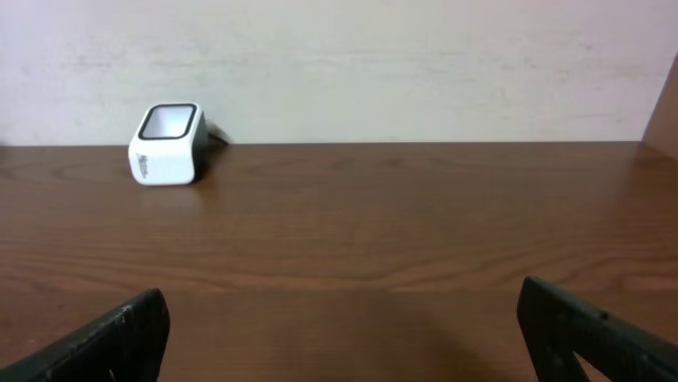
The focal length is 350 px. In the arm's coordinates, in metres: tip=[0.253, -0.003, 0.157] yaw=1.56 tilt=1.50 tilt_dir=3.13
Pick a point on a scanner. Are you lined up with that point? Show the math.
Scanner: at (165, 143)
Going straight down, the gripper lands: below the picture
Error right in the picture ~ -0.232 m
Error up in the picture ~ 0.364 m
Picture right, in the arm's axes = (cos(yaw), sin(yaw)) = (cos(1.56), sin(1.56)) = (0.011, 1.000)
Picture up, in the arm's axes = (-sin(yaw), cos(yaw)) = (-1.000, 0.011)
Move = error right * picture right + error up * picture up = -0.232 * (0.011, 1.000) + 0.364 * (-1.000, 0.011) = (-0.367, -0.228) m
Target = tip + move = (0.253, -0.003) + (-0.367, -0.228) = (-0.114, -0.231) m
Length of the move = sqrt((-0.367)**2 + (-0.228)**2) = 0.432 m
Lined up (within 0.02 m)? 0.432 >= 0.02, so no
